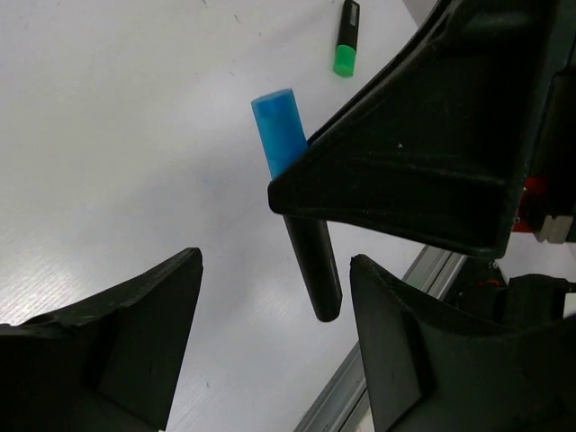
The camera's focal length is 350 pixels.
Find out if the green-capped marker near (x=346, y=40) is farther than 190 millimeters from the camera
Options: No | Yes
Yes
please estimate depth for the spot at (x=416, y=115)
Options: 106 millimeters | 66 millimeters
106 millimeters
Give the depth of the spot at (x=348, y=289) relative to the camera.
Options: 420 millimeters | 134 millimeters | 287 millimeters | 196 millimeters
420 millimeters
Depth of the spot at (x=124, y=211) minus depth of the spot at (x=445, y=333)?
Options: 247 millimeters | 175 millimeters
247 millimeters
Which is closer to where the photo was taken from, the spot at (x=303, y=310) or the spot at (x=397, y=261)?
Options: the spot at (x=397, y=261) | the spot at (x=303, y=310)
the spot at (x=303, y=310)
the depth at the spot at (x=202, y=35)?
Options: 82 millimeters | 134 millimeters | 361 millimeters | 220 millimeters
361 millimeters
